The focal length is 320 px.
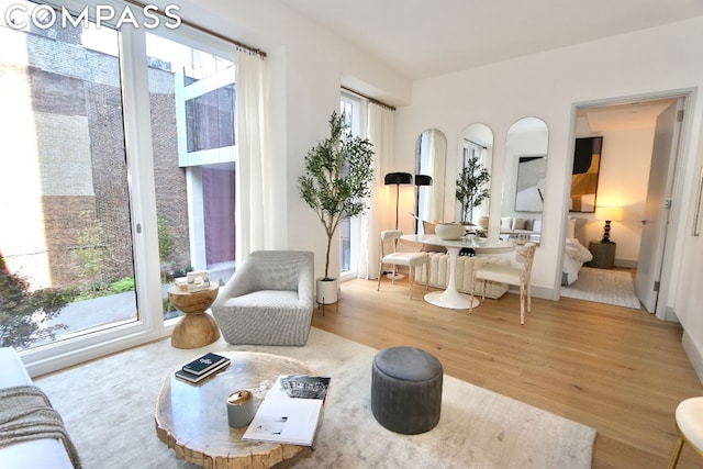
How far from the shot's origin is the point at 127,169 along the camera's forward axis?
2666mm

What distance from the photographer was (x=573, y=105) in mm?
3830

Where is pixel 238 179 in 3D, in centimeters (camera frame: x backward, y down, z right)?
(-322, -55, -113)

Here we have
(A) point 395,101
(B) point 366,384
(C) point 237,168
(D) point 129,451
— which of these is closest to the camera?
(D) point 129,451

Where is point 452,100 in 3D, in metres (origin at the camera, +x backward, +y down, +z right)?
(-4.70, -1.95, 1.47)

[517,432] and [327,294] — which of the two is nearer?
[517,432]

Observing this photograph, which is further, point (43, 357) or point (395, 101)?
point (395, 101)

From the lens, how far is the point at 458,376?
234cm

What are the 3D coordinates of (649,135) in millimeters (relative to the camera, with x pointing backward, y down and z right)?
(-5859, -1797, 5420)

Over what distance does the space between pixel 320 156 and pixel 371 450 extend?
8.88 ft

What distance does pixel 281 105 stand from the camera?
3.32m

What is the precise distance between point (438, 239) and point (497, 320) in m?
1.04

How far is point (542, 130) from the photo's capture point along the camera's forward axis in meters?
4.04

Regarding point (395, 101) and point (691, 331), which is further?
point (395, 101)

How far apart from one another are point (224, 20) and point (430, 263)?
11.7ft

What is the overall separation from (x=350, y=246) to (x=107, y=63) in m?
3.63

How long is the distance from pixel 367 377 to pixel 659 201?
12.8ft

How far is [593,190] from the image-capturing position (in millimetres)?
6312

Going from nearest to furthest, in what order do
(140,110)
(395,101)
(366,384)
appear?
(366,384), (140,110), (395,101)

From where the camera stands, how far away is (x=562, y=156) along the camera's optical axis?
3.95 metres

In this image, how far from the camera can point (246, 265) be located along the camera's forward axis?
3.04 metres

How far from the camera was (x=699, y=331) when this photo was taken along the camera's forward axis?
2494mm

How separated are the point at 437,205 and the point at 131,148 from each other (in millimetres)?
3906
